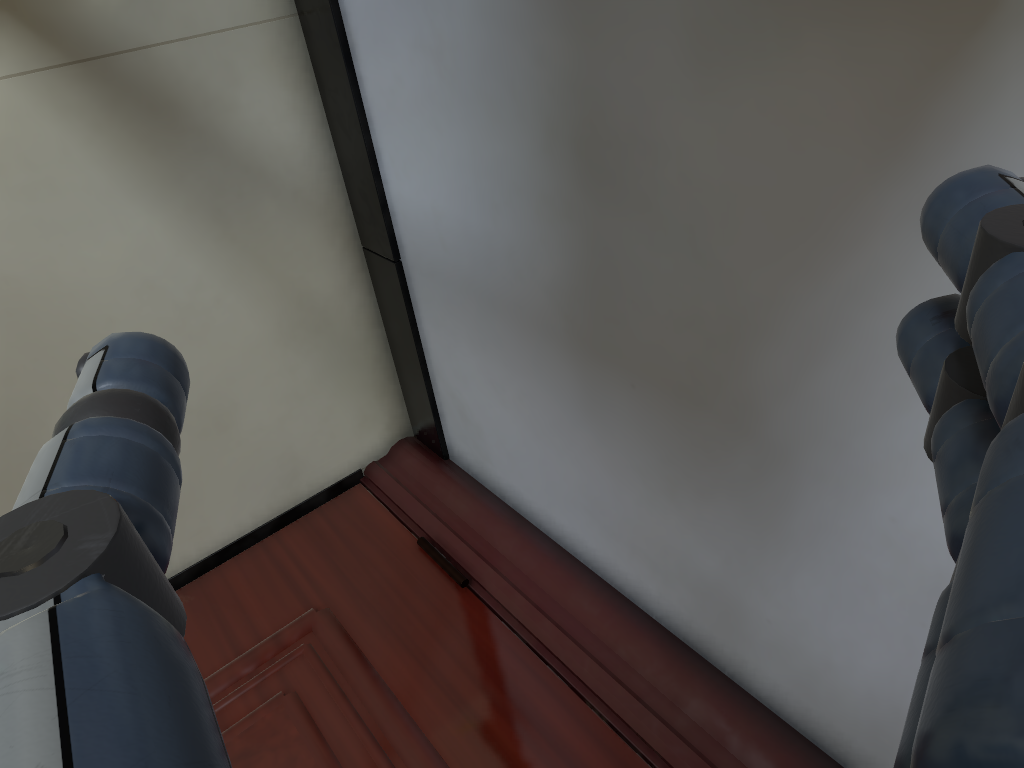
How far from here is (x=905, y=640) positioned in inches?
19.04

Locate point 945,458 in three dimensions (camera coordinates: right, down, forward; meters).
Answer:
(0.061, 0.010, 0.097)

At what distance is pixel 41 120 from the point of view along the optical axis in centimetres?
64.3

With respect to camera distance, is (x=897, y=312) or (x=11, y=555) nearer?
(x=11, y=555)

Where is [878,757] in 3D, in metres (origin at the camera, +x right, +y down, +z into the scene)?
(0.299, 0.305, 0.564)

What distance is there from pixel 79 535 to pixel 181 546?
91.8cm

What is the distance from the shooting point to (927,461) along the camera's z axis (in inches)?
16.01

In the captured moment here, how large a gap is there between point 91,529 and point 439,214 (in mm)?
672

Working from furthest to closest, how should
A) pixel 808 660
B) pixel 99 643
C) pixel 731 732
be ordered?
pixel 731 732, pixel 808 660, pixel 99 643

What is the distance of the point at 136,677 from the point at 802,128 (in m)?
0.401

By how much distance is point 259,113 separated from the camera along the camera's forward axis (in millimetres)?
761

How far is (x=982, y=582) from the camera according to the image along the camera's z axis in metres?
0.052

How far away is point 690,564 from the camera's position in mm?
652

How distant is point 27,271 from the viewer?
2.230ft

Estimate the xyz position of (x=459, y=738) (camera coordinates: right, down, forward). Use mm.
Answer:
(-52, 351, 684)

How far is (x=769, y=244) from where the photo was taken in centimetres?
42.4

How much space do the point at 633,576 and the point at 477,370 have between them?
0.958ft

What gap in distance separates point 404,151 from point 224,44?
0.704ft

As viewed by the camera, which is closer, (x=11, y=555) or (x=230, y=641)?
(x=11, y=555)

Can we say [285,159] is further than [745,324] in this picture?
Yes

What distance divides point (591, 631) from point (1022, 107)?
2.012 feet

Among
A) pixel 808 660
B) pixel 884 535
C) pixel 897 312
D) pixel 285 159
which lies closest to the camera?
pixel 897 312

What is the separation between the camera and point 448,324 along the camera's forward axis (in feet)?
2.708
